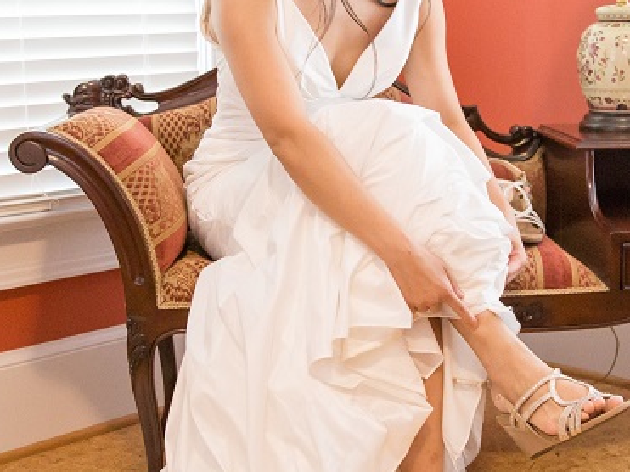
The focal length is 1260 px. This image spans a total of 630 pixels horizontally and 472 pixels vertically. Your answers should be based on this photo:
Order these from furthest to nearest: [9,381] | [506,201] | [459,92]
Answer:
[459,92] > [9,381] > [506,201]

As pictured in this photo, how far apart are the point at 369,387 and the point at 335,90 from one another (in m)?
0.67

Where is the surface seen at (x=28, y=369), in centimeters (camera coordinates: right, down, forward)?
(-68, 32, 307)

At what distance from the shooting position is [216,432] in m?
2.16

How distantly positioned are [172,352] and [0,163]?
594 millimetres

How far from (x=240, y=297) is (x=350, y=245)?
215 millimetres

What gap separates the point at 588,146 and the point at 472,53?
1096 millimetres

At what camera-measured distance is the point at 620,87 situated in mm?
2802

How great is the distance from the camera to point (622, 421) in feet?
10.3

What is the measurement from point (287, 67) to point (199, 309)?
477 millimetres

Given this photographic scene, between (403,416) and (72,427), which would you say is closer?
(403,416)

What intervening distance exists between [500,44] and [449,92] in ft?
3.20

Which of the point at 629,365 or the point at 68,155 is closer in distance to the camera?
the point at 68,155

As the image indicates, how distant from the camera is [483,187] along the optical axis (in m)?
2.34

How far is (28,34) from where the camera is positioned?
3001 millimetres

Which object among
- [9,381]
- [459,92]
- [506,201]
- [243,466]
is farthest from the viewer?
[459,92]

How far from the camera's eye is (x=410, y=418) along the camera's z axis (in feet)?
7.04

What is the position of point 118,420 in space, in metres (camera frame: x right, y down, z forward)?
(-0.50, 0.47, 3.27)

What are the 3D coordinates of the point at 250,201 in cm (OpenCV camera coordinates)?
(-12, -7, 240)

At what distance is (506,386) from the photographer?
6.89 ft

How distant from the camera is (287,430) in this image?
2.10 metres

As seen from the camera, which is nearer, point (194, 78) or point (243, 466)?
point (243, 466)

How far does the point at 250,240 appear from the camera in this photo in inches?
91.6
